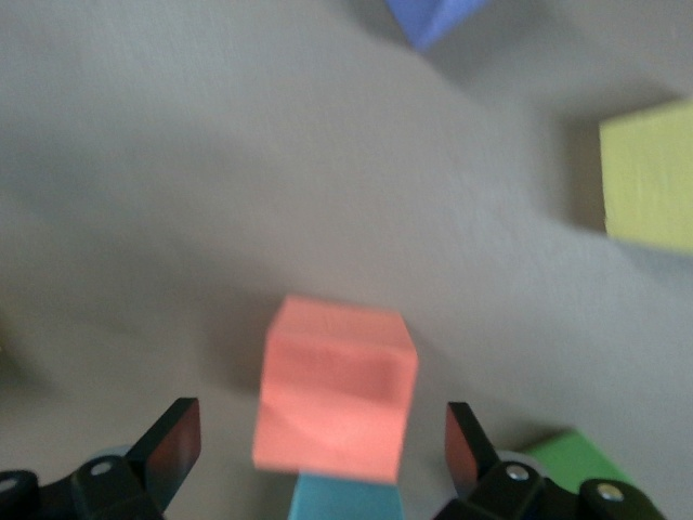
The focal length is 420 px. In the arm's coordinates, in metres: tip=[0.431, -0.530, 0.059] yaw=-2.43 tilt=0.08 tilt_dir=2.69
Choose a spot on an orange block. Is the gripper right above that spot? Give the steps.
Orange block: pixel (332, 403)
Going straight down, the gripper lands at: (324, 413)
Error right in the picture ≈ 0.005 m
Error up in the picture ≈ 0.004 m
Picture right, in the arm's axes = (cos(yaw), sin(yaw)) = (cos(-2.43), sin(-2.43)) = (-0.757, -0.653)
Picture up, in the arm's axes = (-sin(yaw), cos(yaw)) = (0.653, -0.757)
Move = error right × picture right + error up × picture up = 0.005 × (-0.757, -0.653) + 0.004 × (0.653, -0.757) = (-0.001, -0.006) m
Goal = tip + move = (0.431, -0.530) + (-0.001, -0.006) = (0.430, -0.536) m
Length of the move = √((-0.001)² + (-0.006)²) = 0.006 m
Lined up (within 0.02 m)? 0.006 < 0.02, so yes
